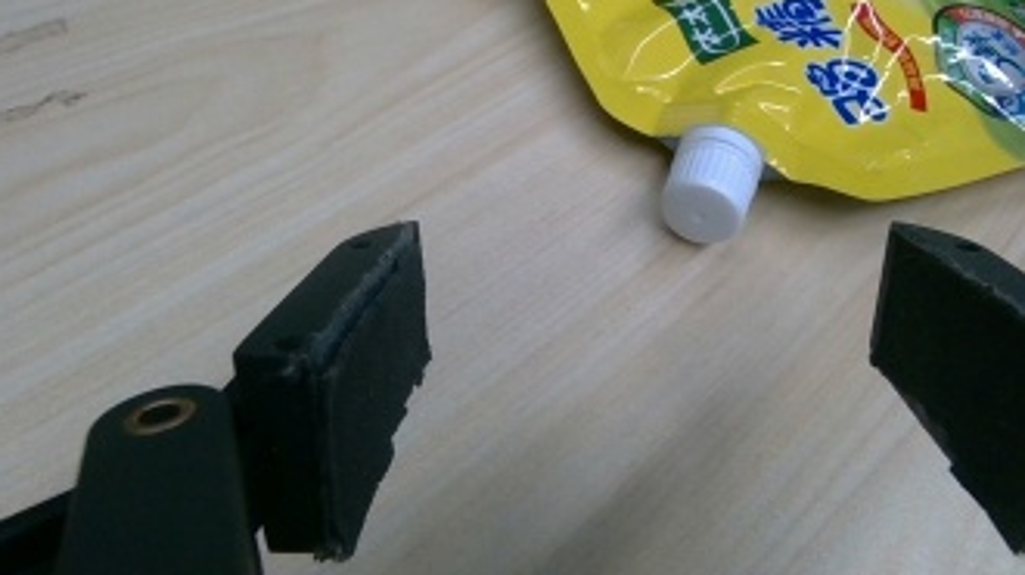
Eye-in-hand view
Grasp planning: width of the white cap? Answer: around 1.8 cm
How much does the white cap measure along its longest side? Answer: around 2.7 cm
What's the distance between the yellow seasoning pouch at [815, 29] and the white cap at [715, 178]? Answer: around 7.6 cm
